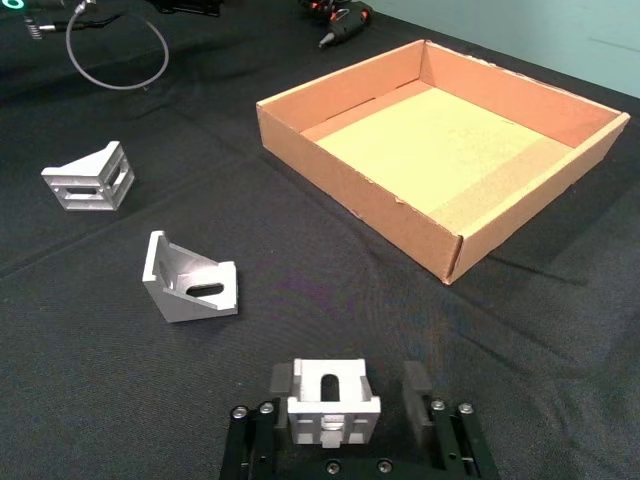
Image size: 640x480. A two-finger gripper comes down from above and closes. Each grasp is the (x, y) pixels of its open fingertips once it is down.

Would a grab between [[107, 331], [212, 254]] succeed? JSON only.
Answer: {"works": false, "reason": "slips"}

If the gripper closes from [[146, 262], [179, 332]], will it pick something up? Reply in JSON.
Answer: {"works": true}

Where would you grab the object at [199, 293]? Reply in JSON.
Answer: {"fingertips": [[166, 335], [193, 245]]}

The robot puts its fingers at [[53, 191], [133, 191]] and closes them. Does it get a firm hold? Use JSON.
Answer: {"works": true}

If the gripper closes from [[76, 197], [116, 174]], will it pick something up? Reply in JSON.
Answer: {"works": false, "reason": "too_narrow"}

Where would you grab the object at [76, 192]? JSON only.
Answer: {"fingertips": [[42, 206], [146, 166]]}

